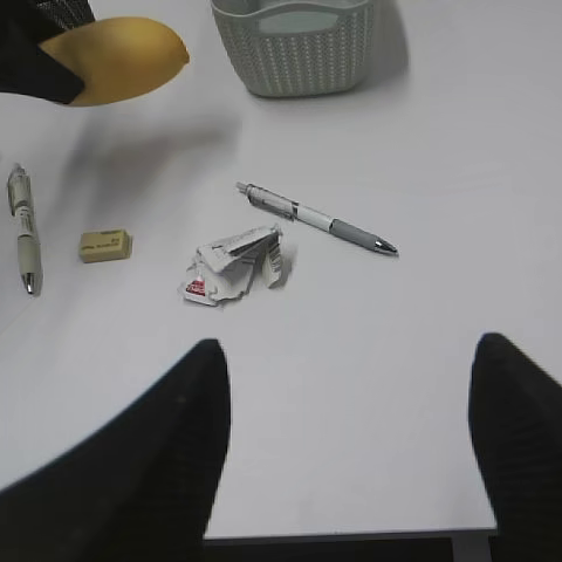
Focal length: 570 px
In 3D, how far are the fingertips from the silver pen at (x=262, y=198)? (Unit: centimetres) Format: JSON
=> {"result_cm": 34.9}
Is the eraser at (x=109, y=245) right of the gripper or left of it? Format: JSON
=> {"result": "left"}
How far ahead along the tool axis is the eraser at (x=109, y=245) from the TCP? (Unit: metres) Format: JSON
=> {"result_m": 0.298}
